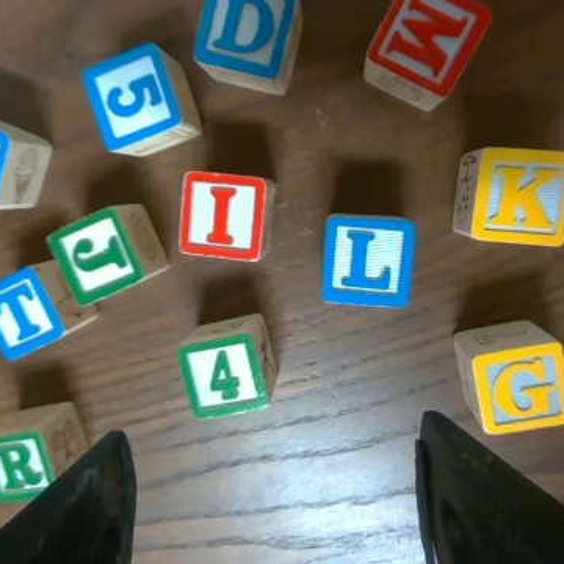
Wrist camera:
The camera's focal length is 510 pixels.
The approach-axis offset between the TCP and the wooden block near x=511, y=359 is 0.08 m.
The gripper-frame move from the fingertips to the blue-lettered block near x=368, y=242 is 0.04 m to the right, 0.01 m up and 0.09 m forward.
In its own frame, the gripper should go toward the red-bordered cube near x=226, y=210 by 0.01 m to the left and 0.02 m up.
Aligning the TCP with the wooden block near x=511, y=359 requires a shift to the right.
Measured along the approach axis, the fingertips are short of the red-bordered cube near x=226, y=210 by 0.10 m.
